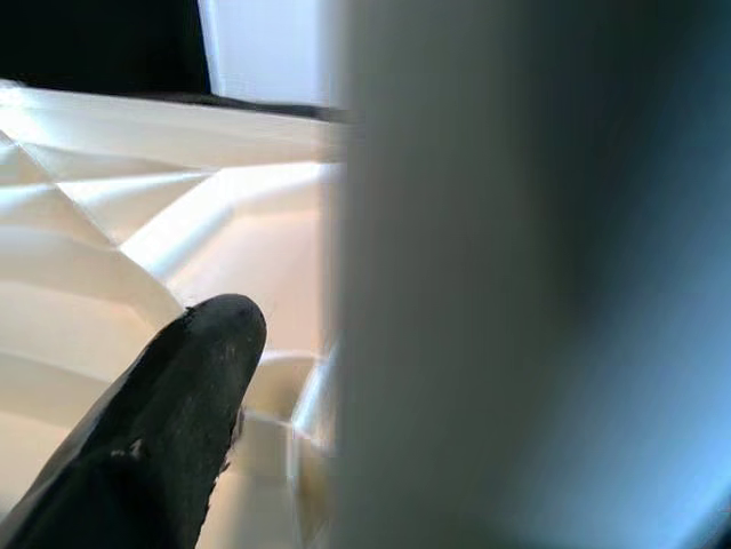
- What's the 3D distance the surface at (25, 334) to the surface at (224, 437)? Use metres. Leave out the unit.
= 0.092
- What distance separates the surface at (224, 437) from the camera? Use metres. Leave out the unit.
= 0.083
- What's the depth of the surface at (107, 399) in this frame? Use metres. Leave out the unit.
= 0.065
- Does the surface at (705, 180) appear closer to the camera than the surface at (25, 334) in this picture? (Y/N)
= Y
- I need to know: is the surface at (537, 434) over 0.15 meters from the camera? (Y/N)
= N
